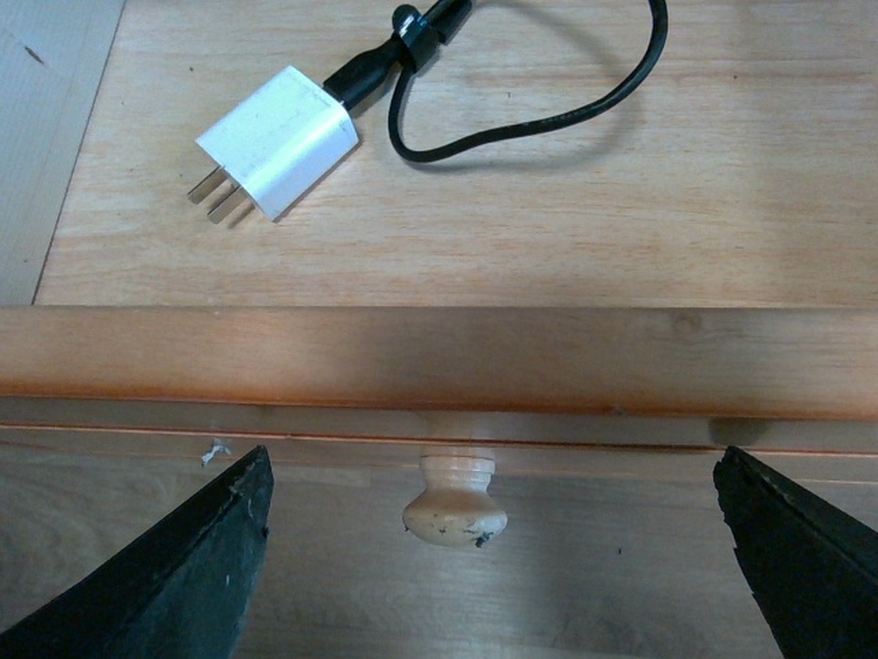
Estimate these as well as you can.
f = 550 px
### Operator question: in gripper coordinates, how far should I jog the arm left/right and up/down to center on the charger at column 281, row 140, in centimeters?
6.4 centimeters left and 3.3 centimeters up

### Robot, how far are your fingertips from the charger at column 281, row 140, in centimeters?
14.4 centimeters

